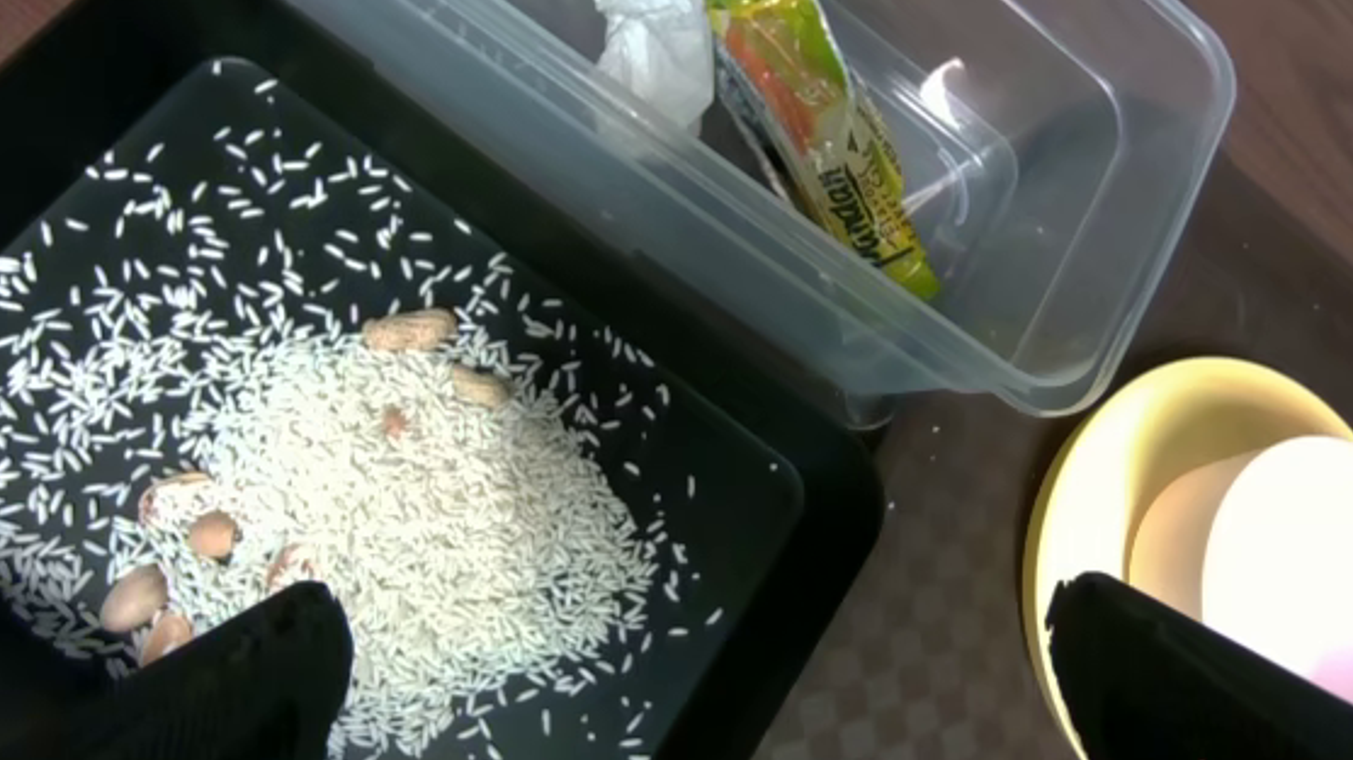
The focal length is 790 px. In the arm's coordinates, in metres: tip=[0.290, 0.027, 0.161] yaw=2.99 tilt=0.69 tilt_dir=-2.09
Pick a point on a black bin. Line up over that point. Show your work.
Black bin: at (57, 100)
Where the gripper would land: (539, 535)
Gap right in the image ≈ -0.140 m
Gap up in the image ≈ 0.119 m
Image right, in the arm's axes = (cos(yaw), sin(yaw)) = (cos(2.99), sin(2.99)) = (-0.989, 0.151)
Image up, in the arm's axes = (-sin(yaw), cos(yaw)) = (-0.151, -0.989)
Move = gap right × image right + gap up × image up = -0.140 × (-0.989, 0.151) + 0.119 × (-0.151, -0.989) = (0.120, -0.139) m
Goal = tip + move = (0.290, 0.027) + (0.120, -0.139) = (0.410, -0.112) m
Length of the move = √(0.120² + (-0.139)²) = 0.184 m
Lined up before moving (within 0.02 m)? 0.184 ≥ 0.02, so no
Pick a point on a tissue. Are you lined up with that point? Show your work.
Tissue: at (649, 37)
Where the gripper would land: (539, 535)
Gap right in the image ≈ 0.025 m
Gap up in the image ≈ 0.157 m
Image right, in the arm's axes = (cos(yaw), sin(yaw)) = (cos(2.99), sin(2.99)) = (-0.989, 0.151)
Image up, in the arm's axes = (-sin(yaw), cos(yaw)) = (-0.151, -0.989)
Move = gap right × image right + gap up × image up = 0.025 × (-0.989, 0.151) + 0.157 × (-0.151, -0.989) = (-0.048, -0.151) m
Goal = tip + move = (0.290, 0.027) + (-0.048, -0.151) = (0.242, -0.124) m
Length of the move = √((-0.048)² + (-0.151)²) = 0.158 m
Lined up (within 0.02 m)? 0.158 ≥ 0.02, so no
